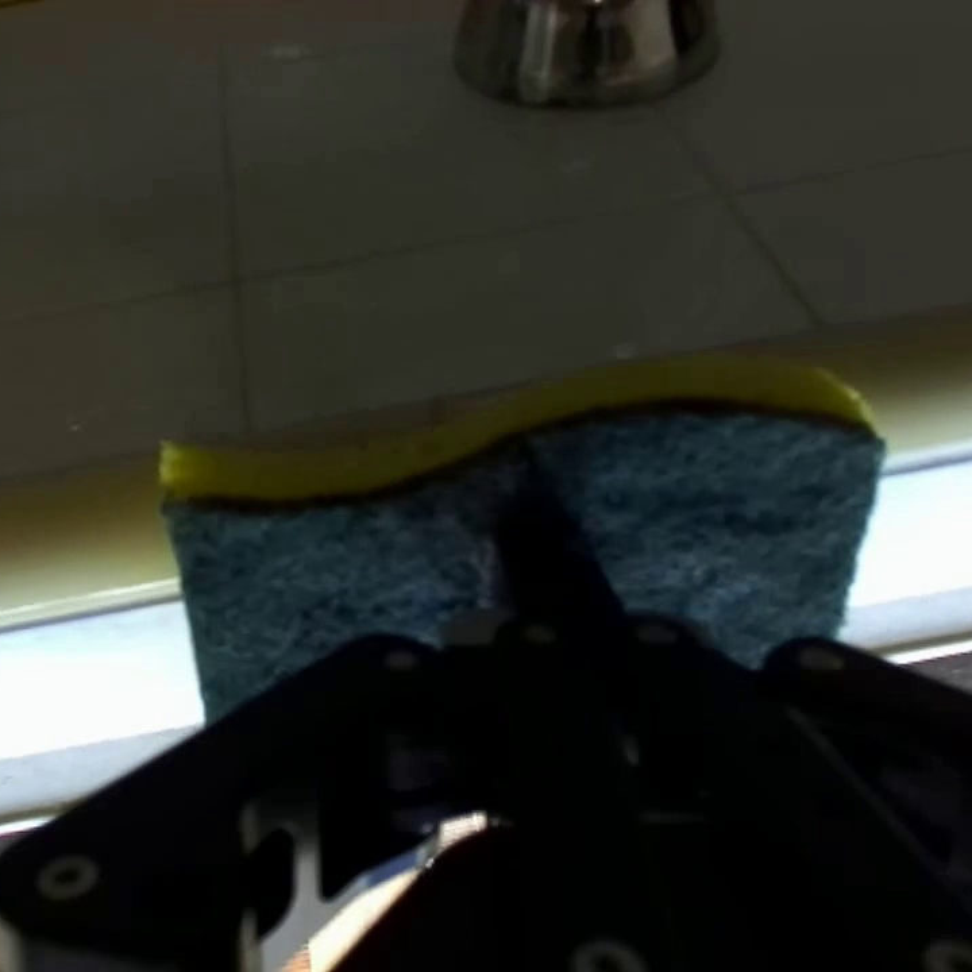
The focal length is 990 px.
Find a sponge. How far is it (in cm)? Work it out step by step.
Position in the image: (319, 581)
Edges: (178, 568), (877, 492)
Size in the image = √((877 − 178)² + (568 − 492)²) = 703 px
Actual size ≈ 11.3 cm
Distance = focal length × actual size / size in the image = 990 × 11.3 / 703 = 15.9 cm
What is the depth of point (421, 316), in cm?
20.0
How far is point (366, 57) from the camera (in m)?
0.286
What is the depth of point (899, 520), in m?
0.195
